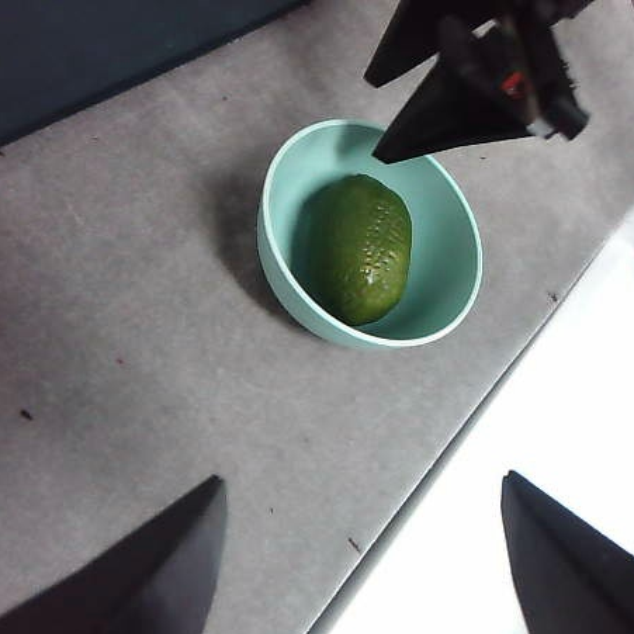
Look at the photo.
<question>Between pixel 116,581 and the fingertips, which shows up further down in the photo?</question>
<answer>pixel 116,581</answer>
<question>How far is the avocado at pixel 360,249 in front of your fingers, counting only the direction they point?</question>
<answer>~20.5 centimetres</answer>
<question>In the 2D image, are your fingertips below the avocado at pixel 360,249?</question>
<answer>yes</answer>
